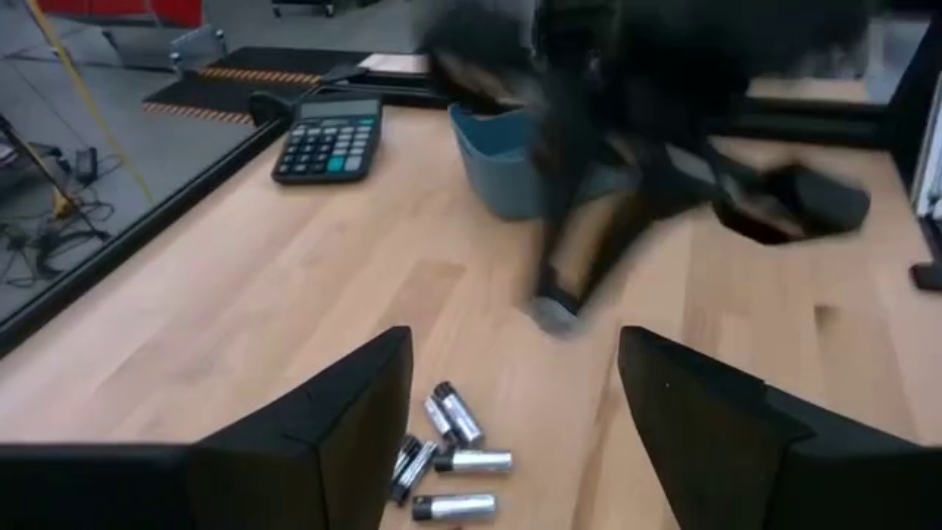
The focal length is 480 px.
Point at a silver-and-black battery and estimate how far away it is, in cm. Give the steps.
Position in the image: (457, 410)
Opposite edges: (441, 383), (477, 446)
Apparent size = sqrt((477 - 441)^2 + (446 - 383)^2) = 73 px
Actual size ≈ 5.1 cm
Distance from the camera = focal length * actual size / apparent size = 480 * 5.1 / 73 = 33.5 cm
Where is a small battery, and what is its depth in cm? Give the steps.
Position in the image: (433, 507)
Opposite edges: (412, 507), (496, 507)
Apparent size = 496 - 412 = 84 px
Actual size ≈ 5.0 cm
Distance from the camera = focal length * actual size / apparent size = 480 * 5.0 / 84 = 28.6 cm
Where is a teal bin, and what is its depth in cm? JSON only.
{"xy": [495, 137], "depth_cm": 53.7}
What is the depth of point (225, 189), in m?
0.58
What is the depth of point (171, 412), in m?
0.36
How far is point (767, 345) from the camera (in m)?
0.35
